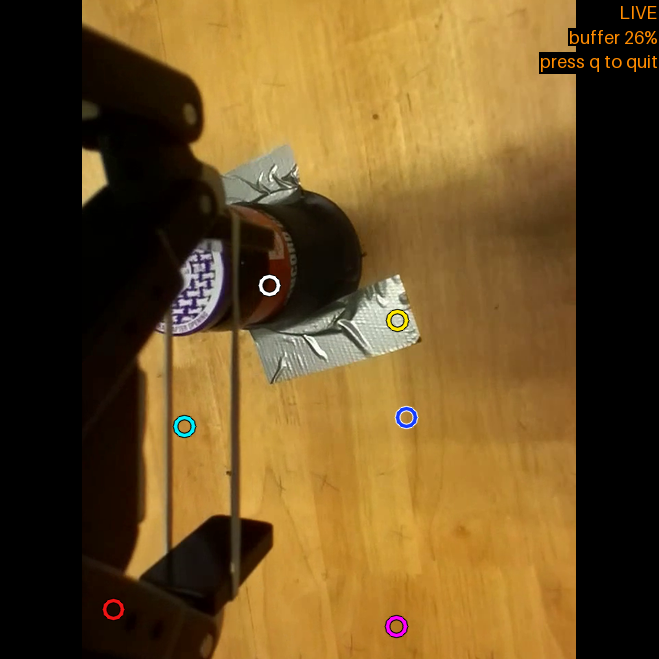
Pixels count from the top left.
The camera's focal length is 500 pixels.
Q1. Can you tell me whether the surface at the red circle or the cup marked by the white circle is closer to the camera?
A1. the surface at the red circle

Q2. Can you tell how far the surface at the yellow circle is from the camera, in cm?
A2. 34.8 centimeters

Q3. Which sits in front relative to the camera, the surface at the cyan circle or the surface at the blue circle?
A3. the surface at the blue circle

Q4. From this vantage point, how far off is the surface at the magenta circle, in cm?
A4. 38.5 centimeters

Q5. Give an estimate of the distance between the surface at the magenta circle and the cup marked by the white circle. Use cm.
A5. 27.7 centimeters

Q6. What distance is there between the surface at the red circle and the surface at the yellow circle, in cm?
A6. 28.2 centimeters

